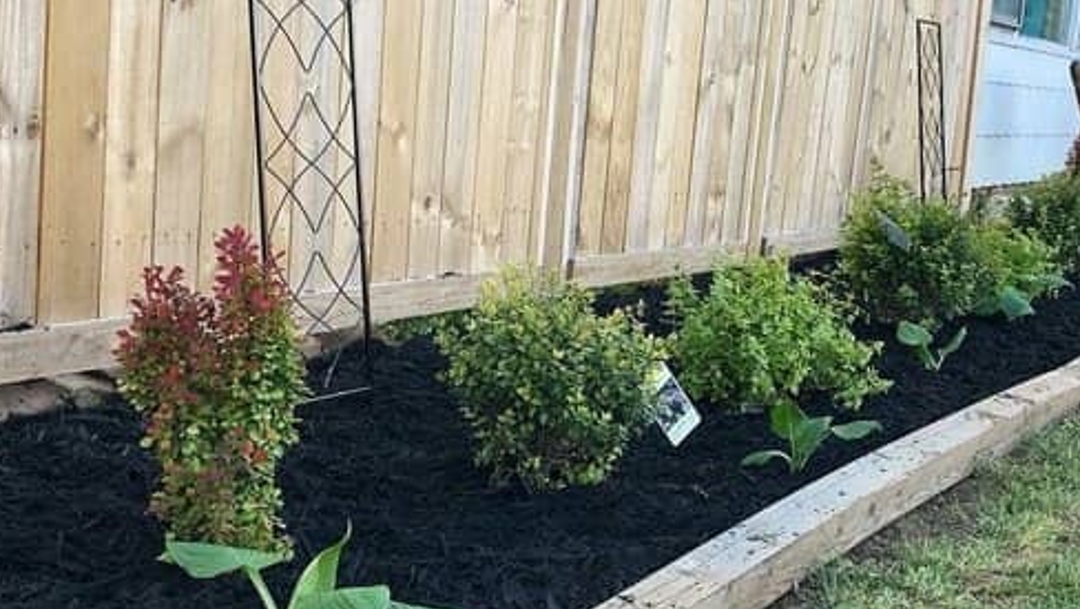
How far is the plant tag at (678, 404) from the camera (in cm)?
348.2
